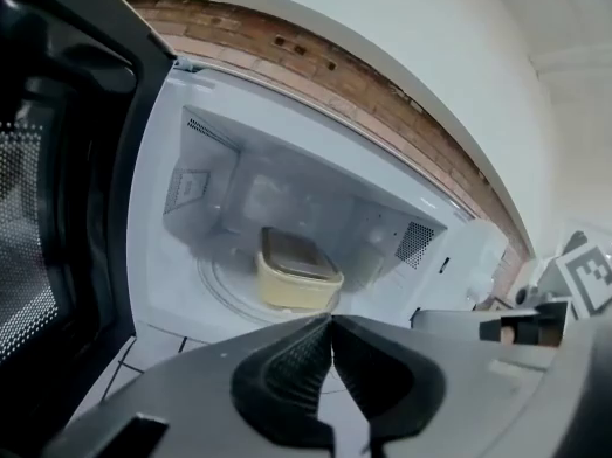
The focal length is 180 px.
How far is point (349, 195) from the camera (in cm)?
42.5
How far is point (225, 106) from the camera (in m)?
0.097
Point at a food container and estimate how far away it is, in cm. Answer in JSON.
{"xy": [297, 276], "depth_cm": 19.8}
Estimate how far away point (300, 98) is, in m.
0.106
